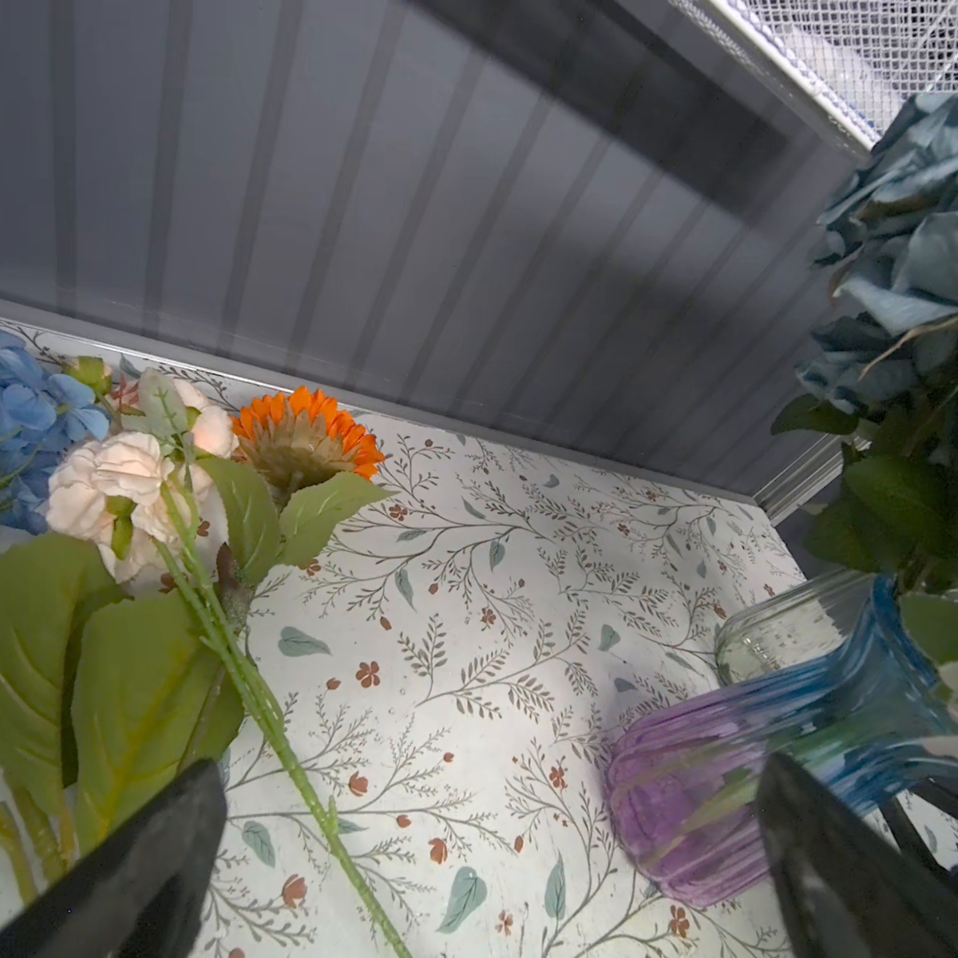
Question: In standard image coordinates, where y grows downward, which of the purple vase or the broad leaf has the smaller y value?
Answer: the broad leaf

Question: In OpenGL-style texture coordinates with v = 0 at the bottom of the image, which has the greater v, the broad leaf or the purple vase?
Answer: the broad leaf

Question: To drag the broad leaf toward the centre of the photo, which way should it be pulled, right or left?
Answer: right

Question: Which side should I shove the broad leaf from, right or left, so it slides out of the frame across the closer side edge?
Answer: right

